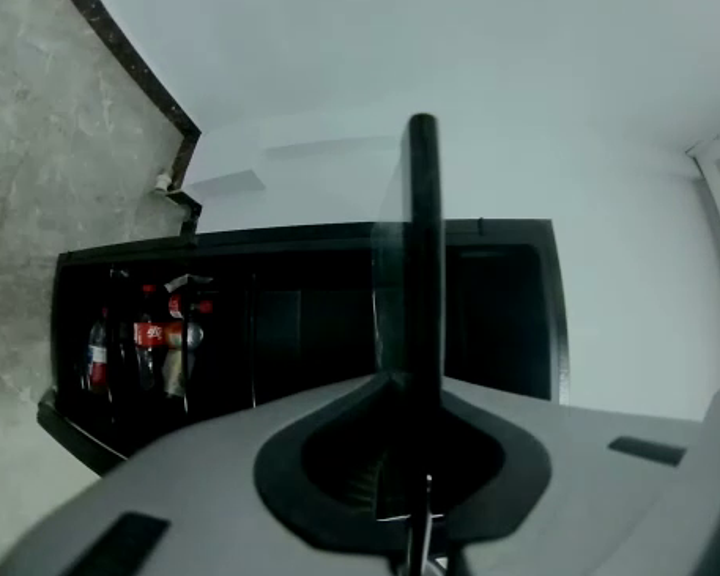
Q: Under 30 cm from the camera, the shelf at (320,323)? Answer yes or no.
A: no
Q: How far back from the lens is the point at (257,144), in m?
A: 0.738 m
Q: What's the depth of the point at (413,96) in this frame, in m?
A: 0.651 m
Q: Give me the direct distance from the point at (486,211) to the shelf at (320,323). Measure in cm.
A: 59.4 cm
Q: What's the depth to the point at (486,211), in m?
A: 0.658 m
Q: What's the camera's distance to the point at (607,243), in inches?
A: 23.0 in
